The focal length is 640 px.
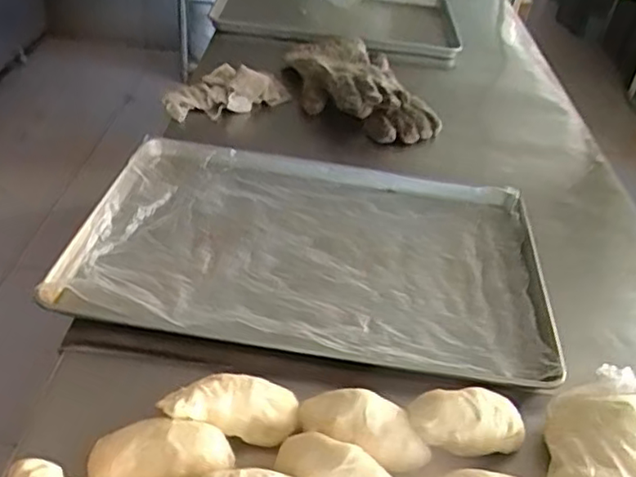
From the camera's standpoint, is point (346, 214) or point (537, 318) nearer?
point (537, 318)

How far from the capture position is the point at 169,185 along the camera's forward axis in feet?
3.175

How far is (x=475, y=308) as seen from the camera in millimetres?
821

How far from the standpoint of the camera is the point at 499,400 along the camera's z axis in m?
0.648

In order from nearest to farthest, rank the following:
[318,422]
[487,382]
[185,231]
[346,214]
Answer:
1. [318,422]
2. [487,382]
3. [185,231]
4. [346,214]

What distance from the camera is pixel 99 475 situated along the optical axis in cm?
57.0

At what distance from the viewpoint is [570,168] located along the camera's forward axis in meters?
1.156

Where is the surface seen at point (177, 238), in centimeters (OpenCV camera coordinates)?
(-19.0, -0.1, 87.1)

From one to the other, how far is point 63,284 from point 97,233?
0.464ft

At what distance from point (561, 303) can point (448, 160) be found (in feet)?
1.378

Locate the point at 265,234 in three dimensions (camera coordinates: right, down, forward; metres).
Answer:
(-0.074, -0.006, 0.904)

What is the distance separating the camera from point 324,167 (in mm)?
1021

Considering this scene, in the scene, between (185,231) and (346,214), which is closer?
(185,231)

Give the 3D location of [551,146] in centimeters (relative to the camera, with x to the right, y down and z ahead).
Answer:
(43.8, -17.3, 120.7)

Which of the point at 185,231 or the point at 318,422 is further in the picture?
the point at 185,231

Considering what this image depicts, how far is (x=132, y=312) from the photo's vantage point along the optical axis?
718 mm

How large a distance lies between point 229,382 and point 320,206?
0.407m

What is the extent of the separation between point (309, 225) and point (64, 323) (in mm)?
1071

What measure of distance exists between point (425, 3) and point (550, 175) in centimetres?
83.1

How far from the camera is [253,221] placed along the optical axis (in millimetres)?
915

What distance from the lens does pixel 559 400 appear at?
0.678m

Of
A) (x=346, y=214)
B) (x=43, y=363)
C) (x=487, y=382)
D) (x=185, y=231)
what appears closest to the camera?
(x=487, y=382)

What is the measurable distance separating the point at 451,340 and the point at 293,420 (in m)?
0.242
